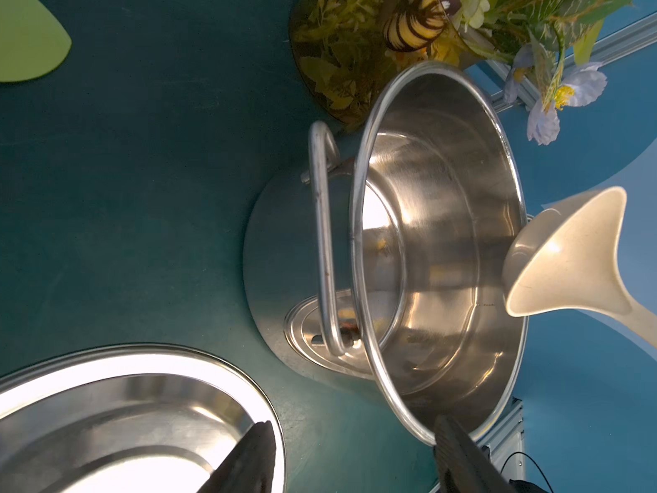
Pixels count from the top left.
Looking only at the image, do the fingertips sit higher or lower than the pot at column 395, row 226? lower
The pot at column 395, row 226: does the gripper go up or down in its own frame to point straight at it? down
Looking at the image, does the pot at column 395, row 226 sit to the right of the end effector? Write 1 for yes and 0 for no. 1
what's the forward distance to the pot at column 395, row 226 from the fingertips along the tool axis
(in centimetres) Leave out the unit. 30.6
